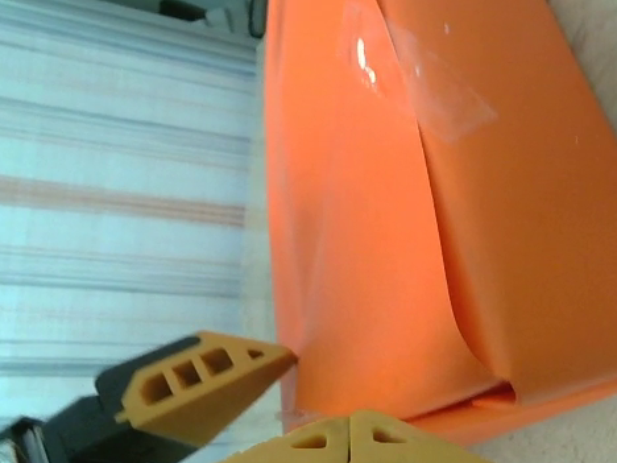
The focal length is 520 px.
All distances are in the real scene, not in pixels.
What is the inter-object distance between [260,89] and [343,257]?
2.192ft

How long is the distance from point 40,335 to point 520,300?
71.4cm

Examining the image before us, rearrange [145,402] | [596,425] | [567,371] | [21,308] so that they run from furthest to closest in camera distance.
1. [21,308]
2. [145,402]
3. [596,425]
4. [567,371]

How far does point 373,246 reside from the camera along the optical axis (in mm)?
139

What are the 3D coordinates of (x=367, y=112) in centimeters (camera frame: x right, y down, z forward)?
(1.7, -3.4, 14.9)

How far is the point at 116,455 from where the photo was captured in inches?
7.43

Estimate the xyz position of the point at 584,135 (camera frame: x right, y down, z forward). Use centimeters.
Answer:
(7.5, -2.6, 13.6)

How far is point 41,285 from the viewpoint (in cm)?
69.7

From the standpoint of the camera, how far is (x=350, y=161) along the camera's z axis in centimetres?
15.8

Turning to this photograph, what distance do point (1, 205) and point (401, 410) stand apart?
708 mm

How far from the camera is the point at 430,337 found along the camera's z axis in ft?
0.360

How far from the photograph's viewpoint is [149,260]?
740mm

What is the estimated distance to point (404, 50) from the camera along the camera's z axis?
0.449 ft

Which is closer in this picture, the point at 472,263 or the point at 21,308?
the point at 472,263

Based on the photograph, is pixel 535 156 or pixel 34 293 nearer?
pixel 535 156

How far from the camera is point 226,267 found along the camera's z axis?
76.7cm

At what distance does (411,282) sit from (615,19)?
0.115 meters

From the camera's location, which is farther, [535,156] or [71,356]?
[71,356]

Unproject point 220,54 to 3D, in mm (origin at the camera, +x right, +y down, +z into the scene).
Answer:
(-127, -260, 785)

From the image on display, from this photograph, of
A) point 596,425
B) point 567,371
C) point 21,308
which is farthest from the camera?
point 21,308

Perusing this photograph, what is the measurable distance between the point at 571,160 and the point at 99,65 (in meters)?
0.739

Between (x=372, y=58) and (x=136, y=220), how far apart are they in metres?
0.645

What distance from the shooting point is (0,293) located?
682 millimetres
